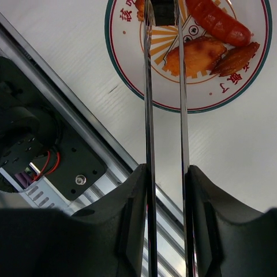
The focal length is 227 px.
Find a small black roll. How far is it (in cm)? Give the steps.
Position in the image: (166, 11)
Edge pixels: (153, 13), (173, 12)
Size in the image = √((173 − 153)² + (13 − 12)²) = 20 px
Actual size ≈ 1.9 cm
Distance = focal length × actual size ÷ size in the image = 227 × 1.9 ÷ 20 = 21.6 cm
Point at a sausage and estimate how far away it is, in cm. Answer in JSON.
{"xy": [218, 23], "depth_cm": 26.2}
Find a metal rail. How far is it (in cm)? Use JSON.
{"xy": [100, 150], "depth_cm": 30.3}
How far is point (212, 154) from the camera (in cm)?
30.6
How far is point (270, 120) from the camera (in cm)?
30.2
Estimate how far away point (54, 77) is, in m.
0.294
